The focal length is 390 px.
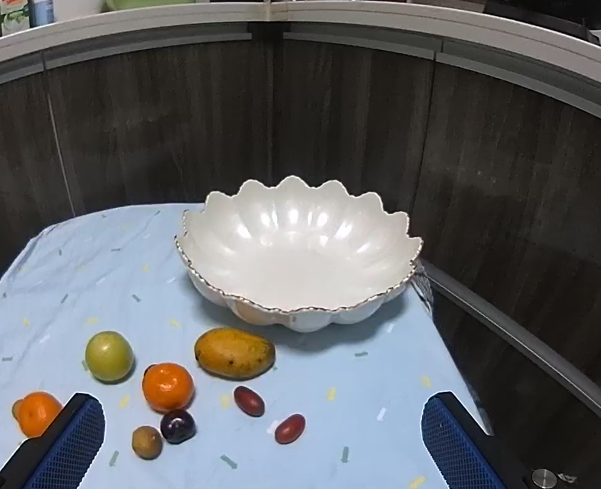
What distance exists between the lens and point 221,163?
0.79 metres

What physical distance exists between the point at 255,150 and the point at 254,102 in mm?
109

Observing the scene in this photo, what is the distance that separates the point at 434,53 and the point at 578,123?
21.6cm

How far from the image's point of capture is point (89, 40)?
504 millimetres

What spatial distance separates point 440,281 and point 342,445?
372mm

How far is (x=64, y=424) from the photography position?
7.5 cm

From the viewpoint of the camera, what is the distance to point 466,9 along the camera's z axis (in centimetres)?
84.5

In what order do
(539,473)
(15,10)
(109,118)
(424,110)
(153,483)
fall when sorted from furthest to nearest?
(15,10), (109,118), (424,110), (153,483), (539,473)

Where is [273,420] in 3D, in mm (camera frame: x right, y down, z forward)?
(-21, 150, 307)

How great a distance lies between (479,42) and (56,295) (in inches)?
24.12

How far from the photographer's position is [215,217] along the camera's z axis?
507mm

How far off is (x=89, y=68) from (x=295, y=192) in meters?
0.41

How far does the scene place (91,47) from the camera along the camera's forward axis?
513 mm

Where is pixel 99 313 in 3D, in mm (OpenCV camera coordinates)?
(-233, 77, 401)

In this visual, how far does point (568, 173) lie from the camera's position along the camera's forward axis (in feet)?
1.23

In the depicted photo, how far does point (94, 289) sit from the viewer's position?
434mm

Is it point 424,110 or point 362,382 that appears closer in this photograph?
point 362,382

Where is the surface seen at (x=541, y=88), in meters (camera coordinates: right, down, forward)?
(0.288, -0.190, 0.366)

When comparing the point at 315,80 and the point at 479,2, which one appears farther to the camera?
the point at 479,2

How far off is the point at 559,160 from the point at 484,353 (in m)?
0.32

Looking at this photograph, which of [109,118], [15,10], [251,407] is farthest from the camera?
[15,10]

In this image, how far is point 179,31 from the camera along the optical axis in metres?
0.60
